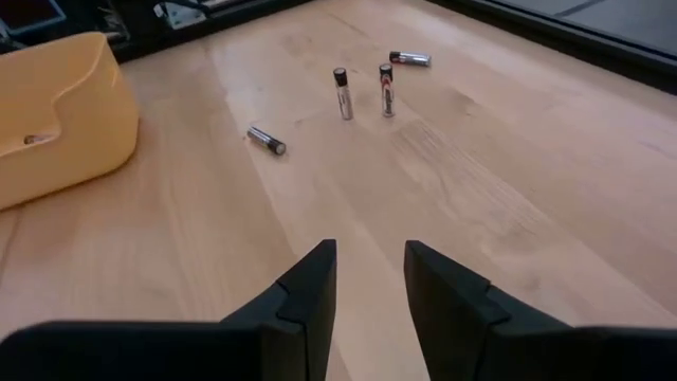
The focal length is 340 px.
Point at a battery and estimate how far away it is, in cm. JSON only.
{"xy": [386, 68], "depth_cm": 26.1}
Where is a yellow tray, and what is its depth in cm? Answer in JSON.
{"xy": [69, 111], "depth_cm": 24.7}
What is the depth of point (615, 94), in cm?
26.2
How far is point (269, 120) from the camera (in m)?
0.318
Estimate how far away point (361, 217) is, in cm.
21.9
